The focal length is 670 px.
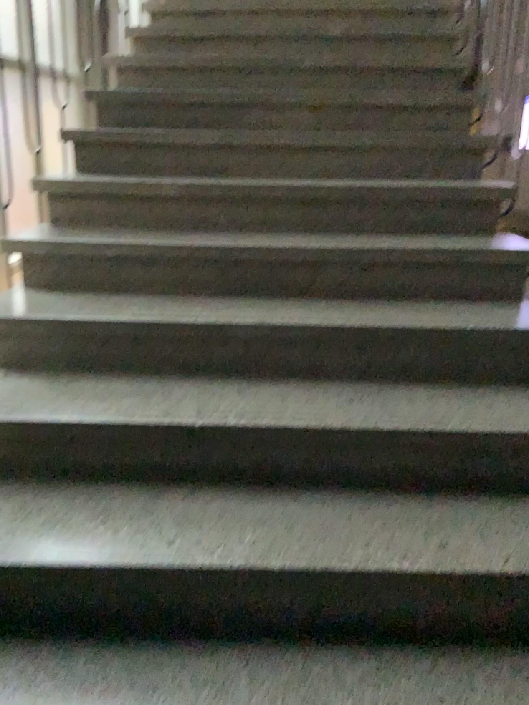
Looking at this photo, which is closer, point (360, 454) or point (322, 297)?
point (360, 454)

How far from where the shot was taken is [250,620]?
4.30 feet

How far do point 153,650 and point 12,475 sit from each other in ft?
1.83

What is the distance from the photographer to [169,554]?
130 centimetres

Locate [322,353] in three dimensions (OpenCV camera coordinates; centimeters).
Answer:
(15, 0, 177)

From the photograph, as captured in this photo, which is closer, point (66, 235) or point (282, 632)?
point (282, 632)

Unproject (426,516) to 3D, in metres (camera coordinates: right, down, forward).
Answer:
(0.36, 0.36, 1.47)

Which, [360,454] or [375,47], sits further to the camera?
[375,47]

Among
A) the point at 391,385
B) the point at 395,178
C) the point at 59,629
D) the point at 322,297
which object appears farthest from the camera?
the point at 395,178

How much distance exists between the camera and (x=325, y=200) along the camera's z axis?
7.85ft

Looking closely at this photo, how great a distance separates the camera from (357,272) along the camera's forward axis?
6.84ft

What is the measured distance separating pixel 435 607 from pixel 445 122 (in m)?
2.05

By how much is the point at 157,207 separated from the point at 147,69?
126cm

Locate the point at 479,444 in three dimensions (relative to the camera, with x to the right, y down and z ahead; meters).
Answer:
(0.49, 0.21, 1.54)

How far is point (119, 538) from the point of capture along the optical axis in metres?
1.35

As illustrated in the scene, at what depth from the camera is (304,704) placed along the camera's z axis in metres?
1.16

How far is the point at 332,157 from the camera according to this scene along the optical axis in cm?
259

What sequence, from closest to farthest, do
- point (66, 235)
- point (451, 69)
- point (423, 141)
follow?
point (66, 235) < point (423, 141) < point (451, 69)

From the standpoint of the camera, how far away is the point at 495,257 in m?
2.08

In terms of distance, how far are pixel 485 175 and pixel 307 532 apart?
1591 mm

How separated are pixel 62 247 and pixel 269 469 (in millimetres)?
1048

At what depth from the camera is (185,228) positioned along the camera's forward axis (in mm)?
2306

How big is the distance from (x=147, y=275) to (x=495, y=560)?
1.28 meters
